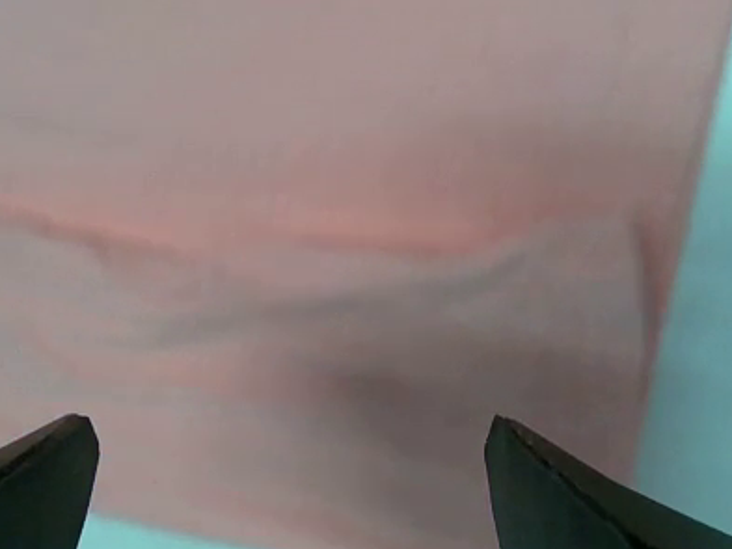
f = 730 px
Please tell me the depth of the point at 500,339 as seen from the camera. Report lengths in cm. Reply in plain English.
The z-distance from the camera to the point at 500,339 is 22.6 centimeters.
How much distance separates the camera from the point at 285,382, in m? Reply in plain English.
The point at 285,382 is at a depth of 0.252 meters.
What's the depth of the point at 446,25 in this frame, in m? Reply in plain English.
The point at 446,25 lies at roughly 0.208 meters from the camera.
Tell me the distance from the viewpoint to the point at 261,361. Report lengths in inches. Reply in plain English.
Along the camera's viewing axis, the point at 261,361 is 9.9 inches out.
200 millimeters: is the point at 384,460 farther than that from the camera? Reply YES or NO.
YES
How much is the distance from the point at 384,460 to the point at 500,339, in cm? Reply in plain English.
The direct distance between the point at 384,460 and the point at 500,339 works out to 6.0 centimeters.
